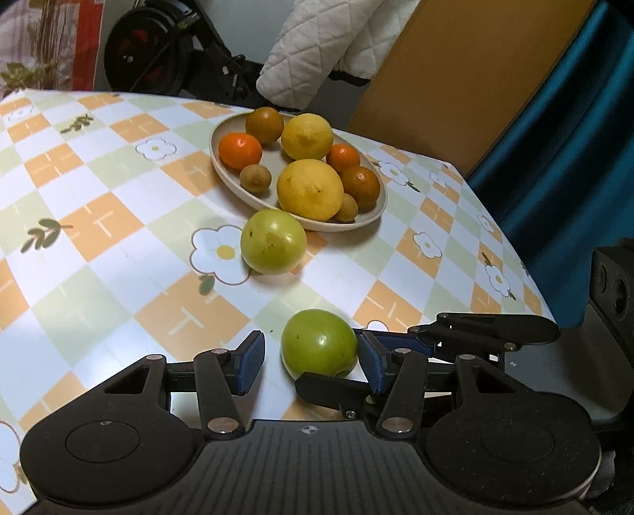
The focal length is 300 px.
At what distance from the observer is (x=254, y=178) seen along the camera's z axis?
0.816 ft

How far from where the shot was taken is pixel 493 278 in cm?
36.0

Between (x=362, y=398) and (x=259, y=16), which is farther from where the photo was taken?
(x=259, y=16)

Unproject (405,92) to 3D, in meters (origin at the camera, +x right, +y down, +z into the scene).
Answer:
(0.206, -0.377, 0.529)

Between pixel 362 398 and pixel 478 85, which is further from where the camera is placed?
pixel 478 85

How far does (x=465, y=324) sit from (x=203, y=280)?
179 mm

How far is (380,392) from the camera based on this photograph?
4.14 inches

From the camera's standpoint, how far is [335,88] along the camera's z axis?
3.451 ft

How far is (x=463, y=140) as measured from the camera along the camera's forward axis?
1.866 ft

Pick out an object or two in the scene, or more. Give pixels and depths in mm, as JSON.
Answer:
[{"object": "exercise bike", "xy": [159, 52], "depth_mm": 762}, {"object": "white quilted cloth", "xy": [317, 52], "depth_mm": 584}, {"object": "table", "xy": [99, 238], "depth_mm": 179}, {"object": "beige plate", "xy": [222, 166], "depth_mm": 256}, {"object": "brown board", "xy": [468, 79], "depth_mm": 463}, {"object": "green apple", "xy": [319, 343], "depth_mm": 158}]

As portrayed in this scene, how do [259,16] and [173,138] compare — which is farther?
[259,16]

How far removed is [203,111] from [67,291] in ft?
0.945

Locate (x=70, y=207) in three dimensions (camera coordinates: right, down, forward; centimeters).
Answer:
(-19.5, -4.9, 17.9)

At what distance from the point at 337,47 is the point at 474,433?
0.786 meters

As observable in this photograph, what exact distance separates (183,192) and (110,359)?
0.508 feet

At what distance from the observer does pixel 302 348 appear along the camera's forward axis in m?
0.159

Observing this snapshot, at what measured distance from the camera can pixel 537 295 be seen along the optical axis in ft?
1.309

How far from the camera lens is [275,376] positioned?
178mm
